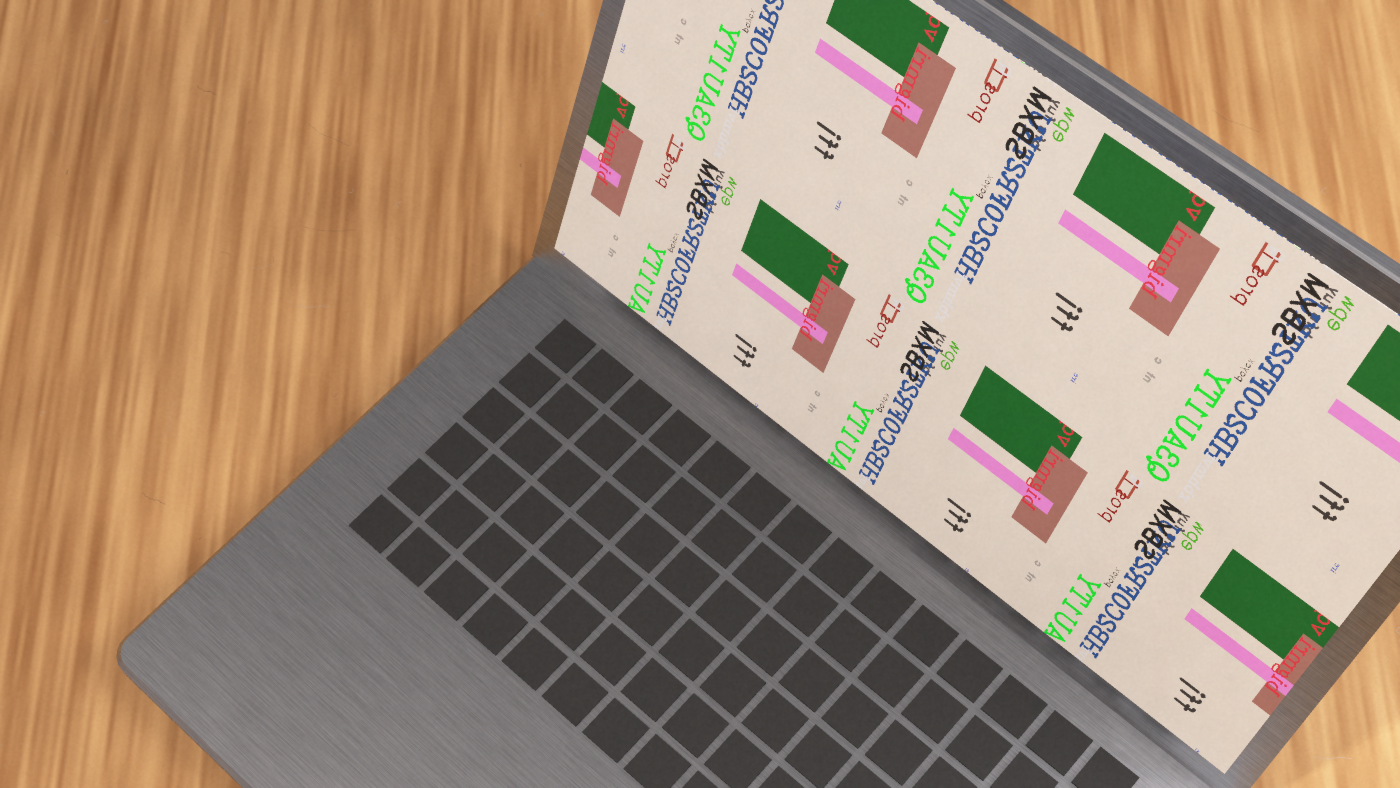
Compare the depth of the point at <445, 200> and the point at <885, 6>; which is closer to the camera? Reply in plain English.
The point at <885, 6> is in front.
Compare the depth of the point at <406, 279> and the point at <993, 0>; which is closer to the camera? Reply in plain English.
The point at <993, 0> is in front.
Are the camera and the laptop near <837, 448> less than 400 mm apart?
no
Would the point at <718, 698> be more than 400 mm from the camera in this shot?
yes
Tell me the distance from the camera to the point at <940, 198>. Answer in millimetres. Reply in plain English.
Around 623 mm.
